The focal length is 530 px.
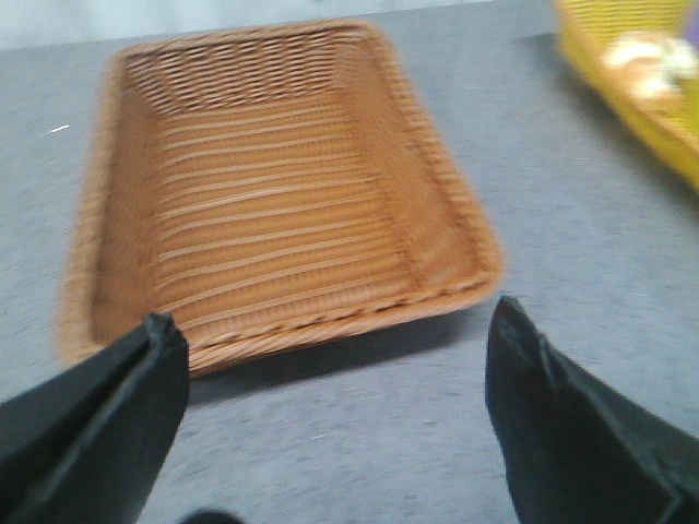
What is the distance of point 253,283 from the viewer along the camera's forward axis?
0.36 meters

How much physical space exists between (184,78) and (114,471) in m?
0.47

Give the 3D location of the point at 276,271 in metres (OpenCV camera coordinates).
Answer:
(-0.051, 0.023, 0.370)

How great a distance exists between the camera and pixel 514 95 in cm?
55.1

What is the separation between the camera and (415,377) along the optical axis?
32.6 cm

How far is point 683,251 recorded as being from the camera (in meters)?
0.40

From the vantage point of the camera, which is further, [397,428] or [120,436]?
[397,428]

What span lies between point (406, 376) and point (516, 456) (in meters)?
0.23

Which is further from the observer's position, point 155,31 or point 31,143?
point 155,31

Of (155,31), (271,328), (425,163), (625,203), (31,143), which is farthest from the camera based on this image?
(155,31)

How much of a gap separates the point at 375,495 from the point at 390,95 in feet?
0.97

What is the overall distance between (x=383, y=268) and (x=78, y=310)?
7.44 inches

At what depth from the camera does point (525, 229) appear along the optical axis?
0.41 metres

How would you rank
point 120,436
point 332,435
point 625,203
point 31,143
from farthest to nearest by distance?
point 31,143 → point 625,203 → point 332,435 → point 120,436

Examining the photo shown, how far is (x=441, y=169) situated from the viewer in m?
0.36

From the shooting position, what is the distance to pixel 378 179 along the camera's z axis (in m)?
0.43

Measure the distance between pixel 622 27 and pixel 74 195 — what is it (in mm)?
582

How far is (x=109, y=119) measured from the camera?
0.41 m

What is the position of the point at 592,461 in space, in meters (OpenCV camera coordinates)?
(0.034, 0.032, 0.076)

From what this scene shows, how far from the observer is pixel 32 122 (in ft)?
1.70

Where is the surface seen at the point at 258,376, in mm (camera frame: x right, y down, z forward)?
(-56, 84, 327)

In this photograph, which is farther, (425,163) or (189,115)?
(189,115)

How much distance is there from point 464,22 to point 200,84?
0.35 meters
